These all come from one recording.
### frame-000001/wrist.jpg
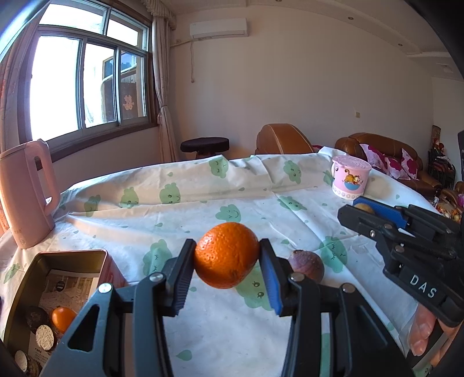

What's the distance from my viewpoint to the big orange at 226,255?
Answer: Roughly 9.3 centimetres.
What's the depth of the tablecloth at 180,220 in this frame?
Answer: Roughly 29.6 centimetres.
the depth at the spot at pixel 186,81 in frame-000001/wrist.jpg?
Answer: Roughly 206.3 centimetres.
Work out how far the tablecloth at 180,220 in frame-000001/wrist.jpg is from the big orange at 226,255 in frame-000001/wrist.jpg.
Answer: Roughly 21.8 centimetres.
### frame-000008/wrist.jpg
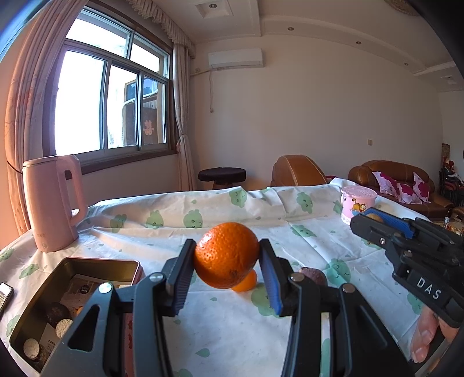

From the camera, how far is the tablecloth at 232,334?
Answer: Roughly 14.8 centimetres.
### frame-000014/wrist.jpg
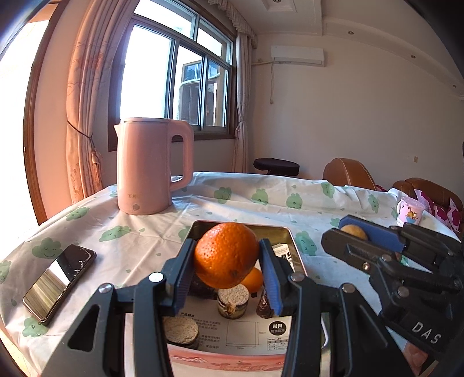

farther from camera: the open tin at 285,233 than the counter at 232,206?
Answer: No.
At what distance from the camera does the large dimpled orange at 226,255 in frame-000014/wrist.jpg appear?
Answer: Roughly 9.4 centimetres.
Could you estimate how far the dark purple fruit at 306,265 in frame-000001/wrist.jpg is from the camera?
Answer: Roughly 14.5 centimetres.
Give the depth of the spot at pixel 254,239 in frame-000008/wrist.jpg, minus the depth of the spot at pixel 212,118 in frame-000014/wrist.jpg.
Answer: -189.6 centimetres.
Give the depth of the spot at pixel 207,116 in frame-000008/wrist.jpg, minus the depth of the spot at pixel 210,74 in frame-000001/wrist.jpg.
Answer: 41.2 centimetres.
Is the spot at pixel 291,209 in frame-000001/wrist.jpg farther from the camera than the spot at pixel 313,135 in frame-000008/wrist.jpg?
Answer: No.
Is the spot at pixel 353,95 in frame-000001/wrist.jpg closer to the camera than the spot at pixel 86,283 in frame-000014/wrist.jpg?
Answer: No.
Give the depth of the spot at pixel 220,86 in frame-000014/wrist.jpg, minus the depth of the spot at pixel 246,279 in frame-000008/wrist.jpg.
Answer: 183.9 centimetres.
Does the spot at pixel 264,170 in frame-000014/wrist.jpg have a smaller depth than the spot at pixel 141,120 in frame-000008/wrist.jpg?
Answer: No.
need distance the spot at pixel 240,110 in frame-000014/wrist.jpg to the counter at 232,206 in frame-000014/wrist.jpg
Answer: Roughly 214.5 centimetres.
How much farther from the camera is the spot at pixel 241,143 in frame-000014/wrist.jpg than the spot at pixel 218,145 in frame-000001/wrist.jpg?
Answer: 39.3 centimetres.
